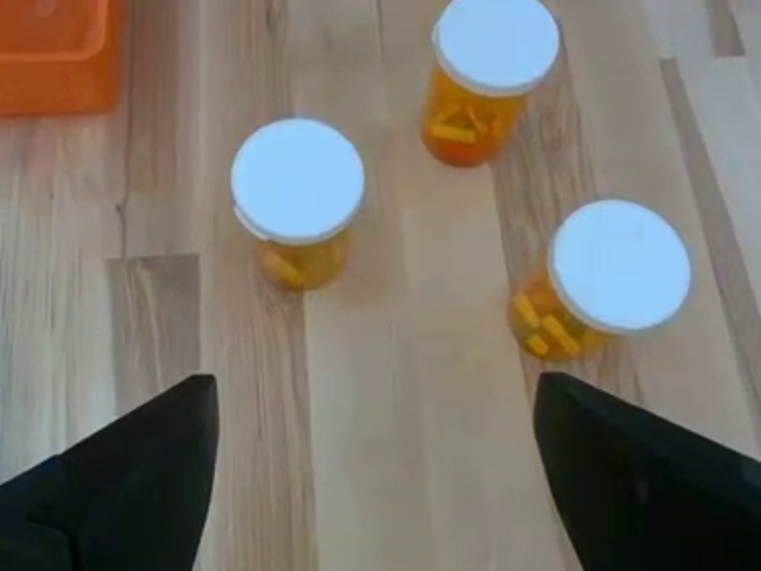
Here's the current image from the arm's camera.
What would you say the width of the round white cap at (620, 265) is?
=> approximately 1.7 inches
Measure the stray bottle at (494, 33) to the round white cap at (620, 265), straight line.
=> approximately 3.8 inches
